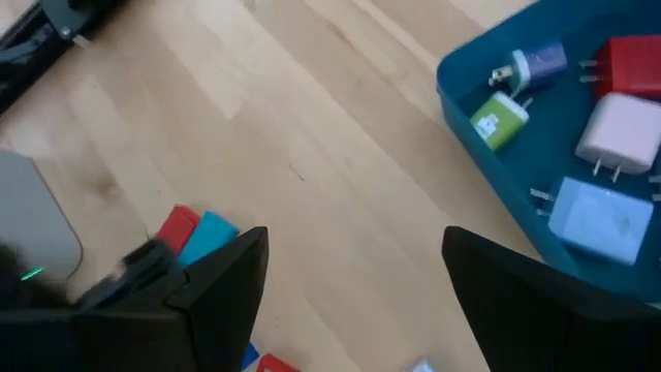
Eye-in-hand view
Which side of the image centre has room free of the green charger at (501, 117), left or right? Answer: Left
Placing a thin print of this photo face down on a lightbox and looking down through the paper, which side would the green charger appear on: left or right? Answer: Left
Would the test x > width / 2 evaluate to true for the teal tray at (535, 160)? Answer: Yes
